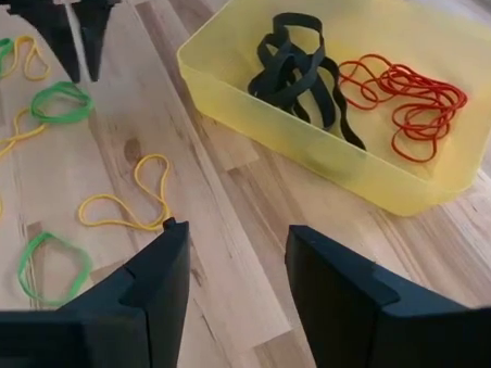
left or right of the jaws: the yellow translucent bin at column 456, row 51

It's right for the yellow translucent bin at column 456, row 51.

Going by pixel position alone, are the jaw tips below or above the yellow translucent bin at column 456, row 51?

The jaw tips appear below the yellow translucent bin at column 456, row 51 in the frame.

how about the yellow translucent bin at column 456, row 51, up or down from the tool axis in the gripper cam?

I'd say up.

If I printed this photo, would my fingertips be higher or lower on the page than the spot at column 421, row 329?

In the photo, the fingertips appear higher than the spot at column 421, row 329.

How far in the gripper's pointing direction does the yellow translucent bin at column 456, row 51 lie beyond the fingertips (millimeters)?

Approximately 284 mm.

